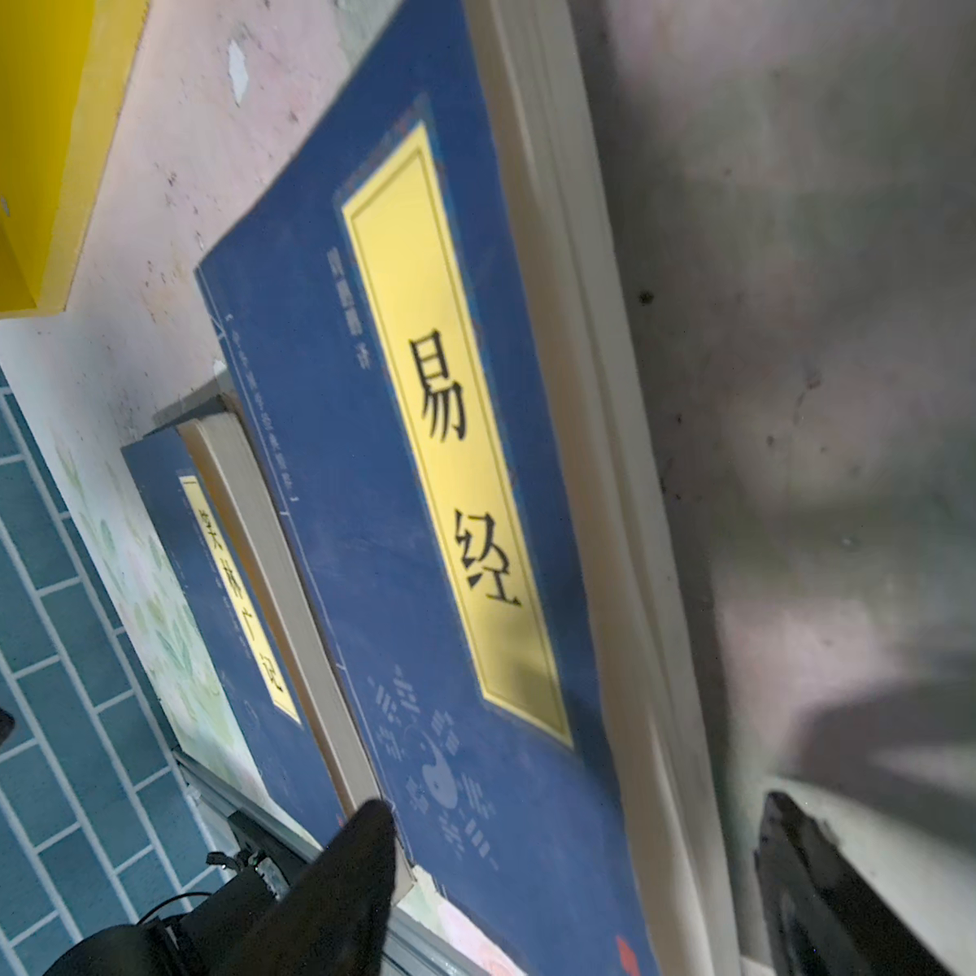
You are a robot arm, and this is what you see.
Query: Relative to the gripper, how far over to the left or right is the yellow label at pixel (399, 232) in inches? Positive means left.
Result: 1.0
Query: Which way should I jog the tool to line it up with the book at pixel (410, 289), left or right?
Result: left
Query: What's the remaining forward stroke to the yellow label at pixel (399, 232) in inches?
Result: 1.3
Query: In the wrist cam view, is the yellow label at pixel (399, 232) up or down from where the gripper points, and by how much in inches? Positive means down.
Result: -3.4
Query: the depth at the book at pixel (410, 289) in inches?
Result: 3.5
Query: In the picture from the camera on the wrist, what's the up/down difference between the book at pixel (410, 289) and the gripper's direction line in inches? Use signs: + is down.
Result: -3.0
